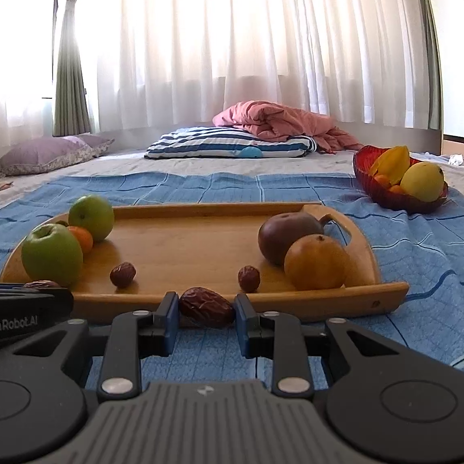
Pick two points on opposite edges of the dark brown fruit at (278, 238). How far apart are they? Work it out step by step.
Physical size ~ 6.0 cm
Opposite edges: (261, 253), (309, 214)
Size in pixels = sqrt((309 - 261)**2 + (253 - 214)**2) = 62 px
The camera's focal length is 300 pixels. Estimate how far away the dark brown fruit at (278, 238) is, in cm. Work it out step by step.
Depth = focal length * physical size / size in pixels = 300 * 6.0 / 62 = 29.0 cm
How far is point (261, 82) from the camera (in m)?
1.584
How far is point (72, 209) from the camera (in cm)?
34.0
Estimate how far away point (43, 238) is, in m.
0.235
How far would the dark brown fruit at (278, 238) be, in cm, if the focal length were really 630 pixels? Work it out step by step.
Depth = focal length * physical size / size in pixels = 630 * 6.0 / 62 = 61.0 cm
